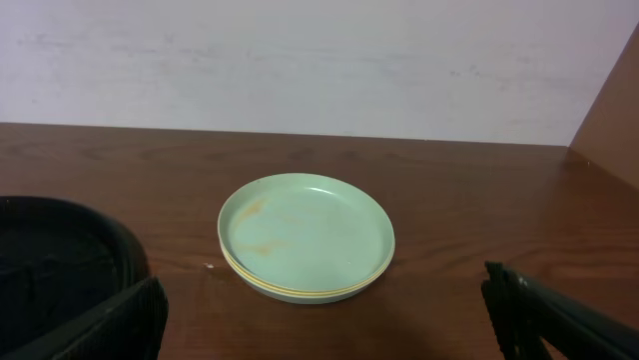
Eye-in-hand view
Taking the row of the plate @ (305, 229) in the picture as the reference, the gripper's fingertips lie below it.
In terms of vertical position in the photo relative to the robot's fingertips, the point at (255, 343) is further down.
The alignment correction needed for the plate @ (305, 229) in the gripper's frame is 1.4 centimeters left and 12.9 centimeters down.
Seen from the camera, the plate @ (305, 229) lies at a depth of 36.0 centimeters.
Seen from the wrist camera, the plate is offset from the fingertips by 1.4 centimeters left.
